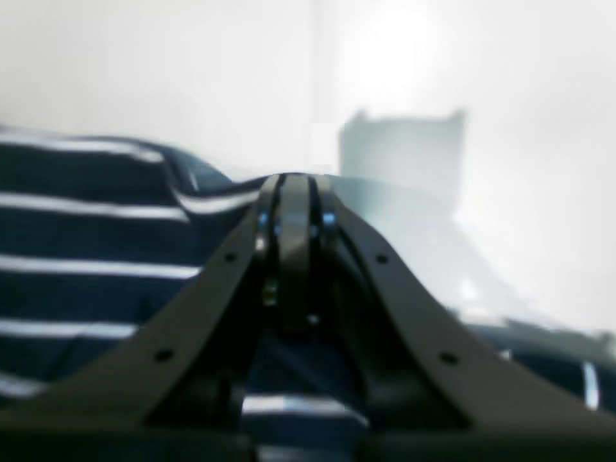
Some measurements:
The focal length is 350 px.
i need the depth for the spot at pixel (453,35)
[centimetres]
around 10.3cm

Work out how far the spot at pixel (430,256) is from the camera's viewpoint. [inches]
around 5.1in

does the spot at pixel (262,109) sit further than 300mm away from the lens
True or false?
false

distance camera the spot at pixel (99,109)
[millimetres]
around 138mm

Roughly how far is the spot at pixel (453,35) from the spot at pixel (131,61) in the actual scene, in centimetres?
around 10.9cm

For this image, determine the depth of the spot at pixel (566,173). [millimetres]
around 111mm

